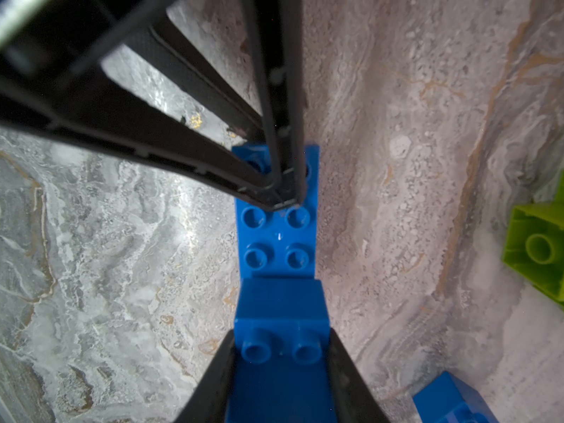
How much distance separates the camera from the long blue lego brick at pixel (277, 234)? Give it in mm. Around 92 mm.
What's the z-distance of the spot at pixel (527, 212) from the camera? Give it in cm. Around 11.7 cm.
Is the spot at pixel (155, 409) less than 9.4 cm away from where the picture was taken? Nope.
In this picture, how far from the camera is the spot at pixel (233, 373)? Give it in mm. Around 74 mm.
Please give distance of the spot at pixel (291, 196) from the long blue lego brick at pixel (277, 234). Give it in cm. Around 1.8 cm.
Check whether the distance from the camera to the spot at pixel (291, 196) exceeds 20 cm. Nope.
